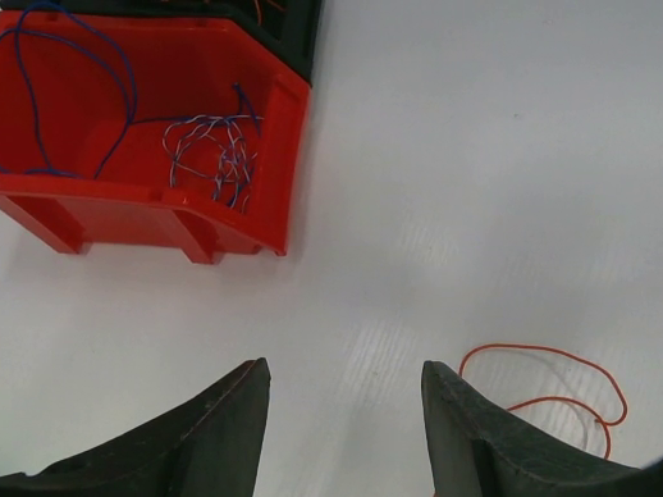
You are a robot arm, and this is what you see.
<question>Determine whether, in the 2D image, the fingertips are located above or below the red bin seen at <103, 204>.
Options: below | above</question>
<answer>below</answer>
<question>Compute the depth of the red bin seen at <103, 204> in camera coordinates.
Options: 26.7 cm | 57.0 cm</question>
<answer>26.7 cm</answer>
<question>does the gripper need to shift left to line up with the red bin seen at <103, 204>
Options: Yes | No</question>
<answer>Yes</answer>
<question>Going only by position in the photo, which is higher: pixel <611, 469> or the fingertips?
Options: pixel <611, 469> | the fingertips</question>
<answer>the fingertips</answer>
